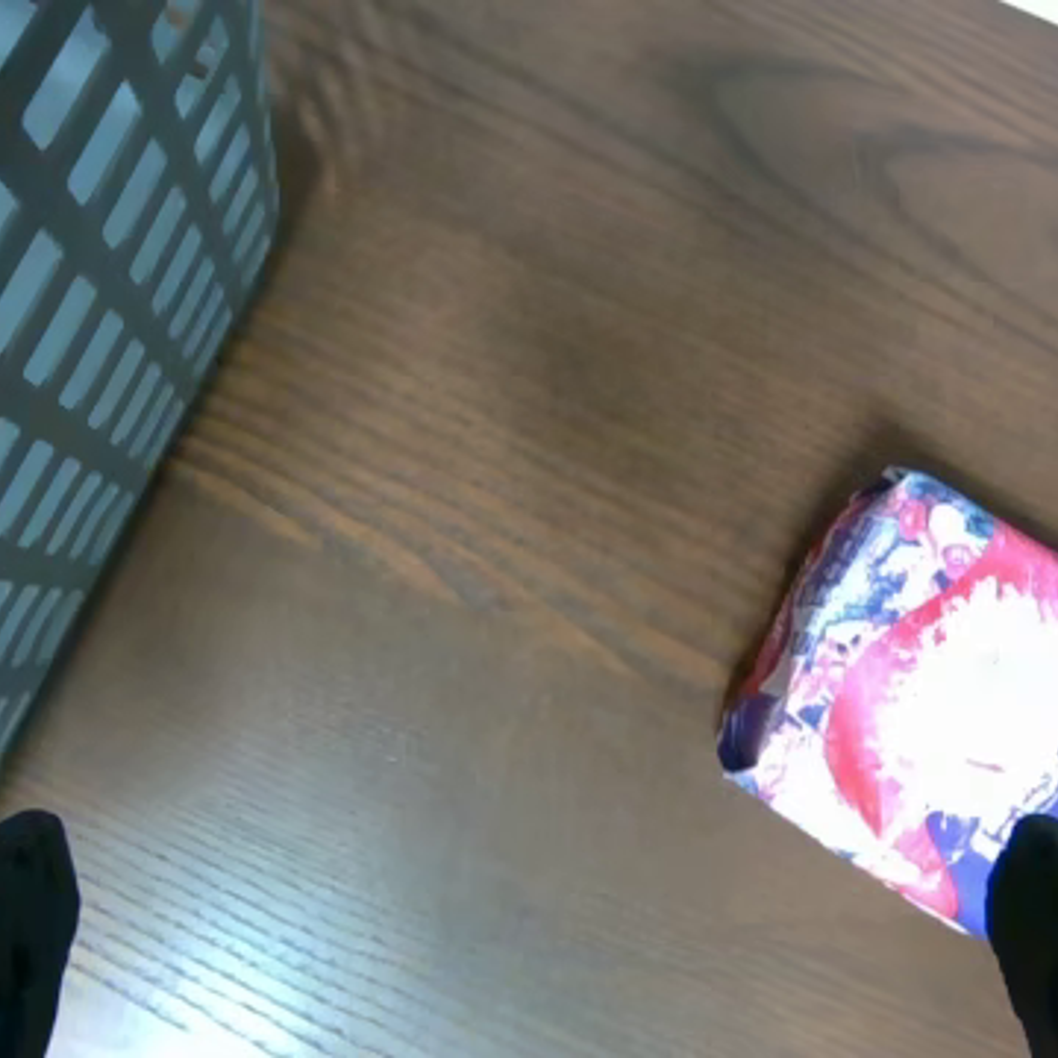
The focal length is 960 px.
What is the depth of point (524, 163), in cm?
41.2
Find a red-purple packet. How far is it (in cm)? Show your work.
Location: (950, 680)
Edges: (849, 857), (1037, 545)
Span in the image = sqrt((1037 - 849)**2 + (857 - 545)**2) = 364 px
Physical span ~ 13.0 cm
Distance from the camera = focal length * physical span / span in the image = 960 * 13.0 / 364 = 34.3 cm
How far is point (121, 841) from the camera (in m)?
0.357
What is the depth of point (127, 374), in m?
0.267
